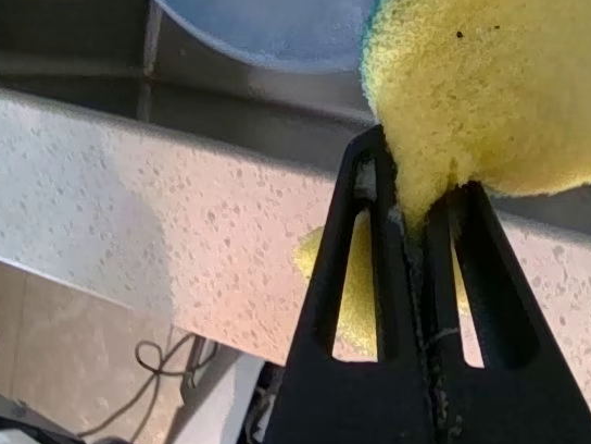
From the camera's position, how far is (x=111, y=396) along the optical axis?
1587 mm

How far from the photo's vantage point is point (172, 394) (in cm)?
142.0

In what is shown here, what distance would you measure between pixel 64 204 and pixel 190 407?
32.56 inches

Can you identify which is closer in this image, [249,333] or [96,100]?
[249,333]

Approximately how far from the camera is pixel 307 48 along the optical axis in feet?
0.973

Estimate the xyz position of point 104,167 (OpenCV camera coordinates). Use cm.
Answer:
(-10.8, -3.2, 40.2)

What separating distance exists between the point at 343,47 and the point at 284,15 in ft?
0.108

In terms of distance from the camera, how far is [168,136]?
38.5cm

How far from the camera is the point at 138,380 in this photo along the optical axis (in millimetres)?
1551

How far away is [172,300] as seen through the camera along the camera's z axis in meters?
0.391

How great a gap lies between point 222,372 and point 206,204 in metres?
0.826

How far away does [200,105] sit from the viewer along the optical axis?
541 mm

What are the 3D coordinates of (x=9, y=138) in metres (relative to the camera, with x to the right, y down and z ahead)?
(-0.173, -0.051, 0.432)

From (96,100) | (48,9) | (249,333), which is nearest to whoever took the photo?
(249,333)

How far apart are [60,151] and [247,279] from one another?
14.0 cm

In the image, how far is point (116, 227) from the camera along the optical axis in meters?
0.403

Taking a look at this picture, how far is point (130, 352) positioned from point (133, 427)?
0.160 m

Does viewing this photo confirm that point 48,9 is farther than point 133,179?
Yes

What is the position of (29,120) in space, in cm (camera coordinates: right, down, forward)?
(-15.8, -6.1, 42.4)

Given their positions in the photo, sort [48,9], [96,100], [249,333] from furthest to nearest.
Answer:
[48,9], [96,100], [249,333]

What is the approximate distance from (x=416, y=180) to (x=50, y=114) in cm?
34.2

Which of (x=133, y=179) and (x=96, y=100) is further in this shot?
(x=96, y=100)

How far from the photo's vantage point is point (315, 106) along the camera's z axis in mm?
580
